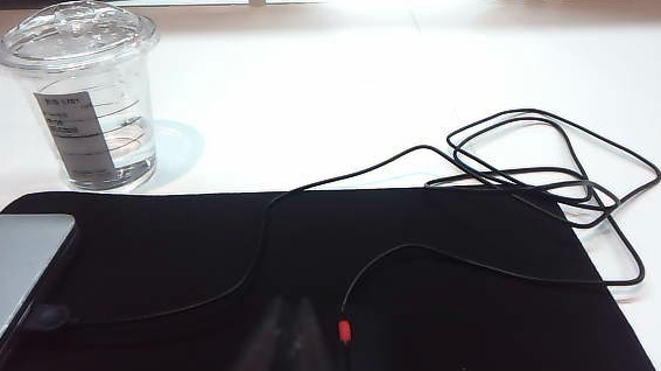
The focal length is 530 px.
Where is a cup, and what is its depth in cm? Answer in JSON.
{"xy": [76, 54], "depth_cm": 31.0}
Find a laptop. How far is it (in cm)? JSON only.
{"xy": [14, 252], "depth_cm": 28.2}
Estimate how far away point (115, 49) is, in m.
0.316
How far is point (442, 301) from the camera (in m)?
0.274
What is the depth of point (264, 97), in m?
0.480
